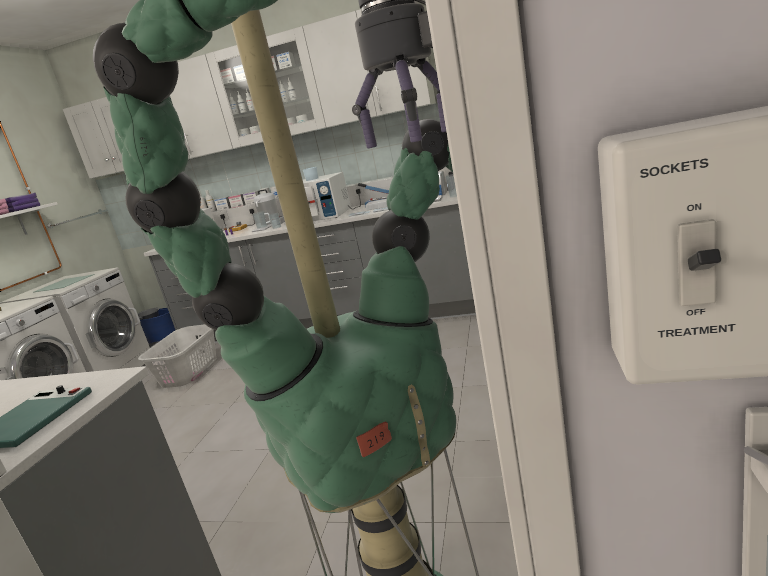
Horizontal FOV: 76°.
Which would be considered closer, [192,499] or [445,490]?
[445,490]

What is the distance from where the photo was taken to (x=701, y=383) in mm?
469

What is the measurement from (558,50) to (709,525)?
19.68 inches

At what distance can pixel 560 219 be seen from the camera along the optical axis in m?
0.444

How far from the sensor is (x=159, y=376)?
11.970ft

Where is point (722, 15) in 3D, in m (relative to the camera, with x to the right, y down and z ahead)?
(0.252, -0.203, 0.369)

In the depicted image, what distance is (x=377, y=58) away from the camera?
564 millimetres

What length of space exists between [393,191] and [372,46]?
419 millimetres

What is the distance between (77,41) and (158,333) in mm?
2617

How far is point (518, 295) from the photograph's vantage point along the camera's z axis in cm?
46.5

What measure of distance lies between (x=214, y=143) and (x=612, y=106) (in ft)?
13.100

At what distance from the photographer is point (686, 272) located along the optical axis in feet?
1.198

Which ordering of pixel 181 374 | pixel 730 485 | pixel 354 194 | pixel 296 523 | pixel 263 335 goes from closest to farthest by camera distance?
pixel 730 485, pixel 263 335, pixel 296 523, pixel 181 374, pixel 354 194

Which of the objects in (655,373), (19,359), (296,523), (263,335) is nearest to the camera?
(655,373)

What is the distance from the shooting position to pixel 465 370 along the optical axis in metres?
3.016

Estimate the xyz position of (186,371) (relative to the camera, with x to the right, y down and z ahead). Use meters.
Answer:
(-1.451, 0.613, 3.641)

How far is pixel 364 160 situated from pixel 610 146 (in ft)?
12.606

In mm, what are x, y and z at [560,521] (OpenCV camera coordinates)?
(194, 257, 545)

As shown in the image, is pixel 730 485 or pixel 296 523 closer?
pixel 730 485

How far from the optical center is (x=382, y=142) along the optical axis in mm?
3997

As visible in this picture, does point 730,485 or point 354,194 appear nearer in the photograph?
point 730,485

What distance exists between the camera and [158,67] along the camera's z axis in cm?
62.6

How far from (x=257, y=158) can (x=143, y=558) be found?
11.067 feet
